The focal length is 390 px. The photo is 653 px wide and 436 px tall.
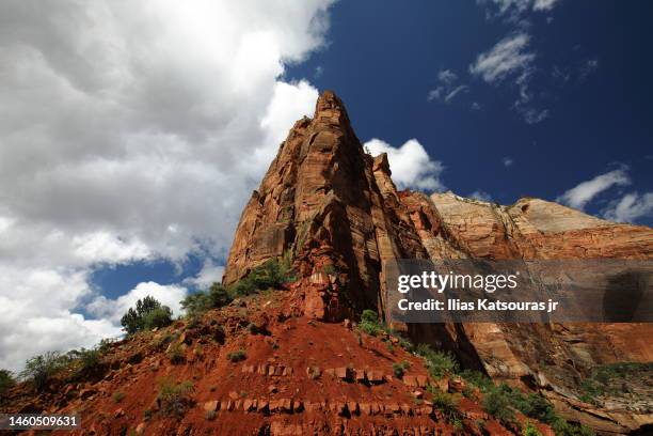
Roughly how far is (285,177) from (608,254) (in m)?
53.1

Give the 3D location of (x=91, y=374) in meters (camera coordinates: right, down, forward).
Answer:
(-10.33, 6.86, 17.03)

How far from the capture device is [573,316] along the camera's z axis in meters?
56.9

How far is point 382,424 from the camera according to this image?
14297 millimetres

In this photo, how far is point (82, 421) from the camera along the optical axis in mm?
14258

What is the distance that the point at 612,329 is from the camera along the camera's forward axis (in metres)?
54.8

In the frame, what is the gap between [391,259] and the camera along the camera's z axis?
30.6 metres

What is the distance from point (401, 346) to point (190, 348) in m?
11.2

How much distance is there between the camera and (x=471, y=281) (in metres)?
48.5

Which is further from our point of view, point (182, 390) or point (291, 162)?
point (291, 162)

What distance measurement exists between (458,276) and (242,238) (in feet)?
85.3

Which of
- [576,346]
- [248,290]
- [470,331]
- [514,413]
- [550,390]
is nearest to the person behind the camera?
[514,413]

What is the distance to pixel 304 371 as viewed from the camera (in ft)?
52.8

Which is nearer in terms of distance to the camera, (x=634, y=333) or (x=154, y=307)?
(x=154, y=307)

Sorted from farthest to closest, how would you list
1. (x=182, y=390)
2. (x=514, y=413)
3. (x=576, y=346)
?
(x=576, y=346) → (x=514, y=413) → (x=182, y=390)

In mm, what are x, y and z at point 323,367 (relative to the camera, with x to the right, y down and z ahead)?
(-113, 6312, 16453)

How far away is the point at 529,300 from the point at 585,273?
12365mm

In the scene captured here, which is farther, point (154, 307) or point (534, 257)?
point (534, 257)

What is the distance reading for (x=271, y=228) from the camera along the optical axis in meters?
31.8

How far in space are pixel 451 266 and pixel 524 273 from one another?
17344 millimetres

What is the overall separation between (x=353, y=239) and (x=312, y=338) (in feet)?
38.0

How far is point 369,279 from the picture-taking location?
27359 mm

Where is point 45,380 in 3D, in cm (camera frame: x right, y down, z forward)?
(-1183, 685, 1633)
